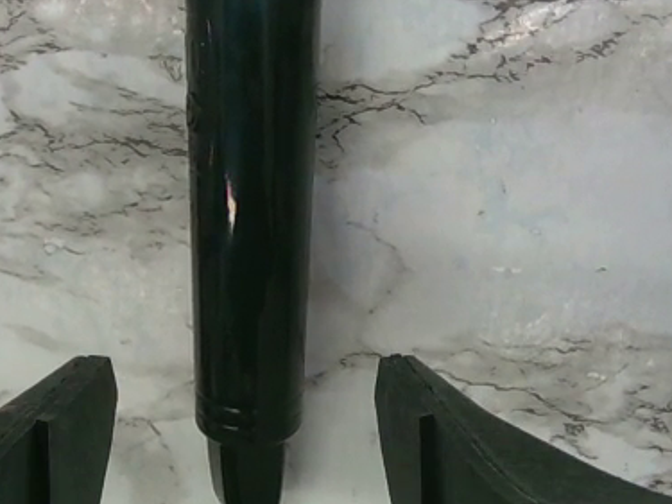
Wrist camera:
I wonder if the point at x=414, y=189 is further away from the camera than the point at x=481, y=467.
yep
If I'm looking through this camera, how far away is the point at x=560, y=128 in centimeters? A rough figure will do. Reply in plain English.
20 cm from the camera.
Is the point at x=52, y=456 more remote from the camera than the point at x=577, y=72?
nope
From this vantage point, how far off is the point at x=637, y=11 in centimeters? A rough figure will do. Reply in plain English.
19 cm or so.
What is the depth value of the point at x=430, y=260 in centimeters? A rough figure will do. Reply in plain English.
Roughly 21 cm from the viewpoint.
